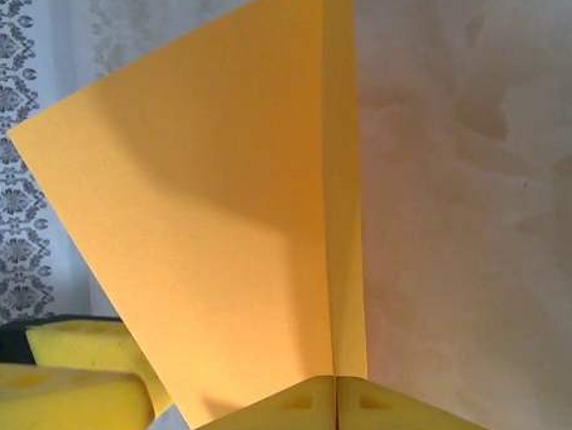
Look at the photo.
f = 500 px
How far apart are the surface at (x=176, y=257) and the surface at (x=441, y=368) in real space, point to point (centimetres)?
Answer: approx. 6.7 centimetres
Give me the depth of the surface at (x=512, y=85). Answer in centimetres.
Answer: approx. 9.1 centimetres
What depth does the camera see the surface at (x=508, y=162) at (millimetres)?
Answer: approx. 93 millimetres
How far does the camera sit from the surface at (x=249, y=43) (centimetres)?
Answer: approx. 10.0 centimetres
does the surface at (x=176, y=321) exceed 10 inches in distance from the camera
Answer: nope
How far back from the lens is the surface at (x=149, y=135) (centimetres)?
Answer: approx. 11.1 centimetres
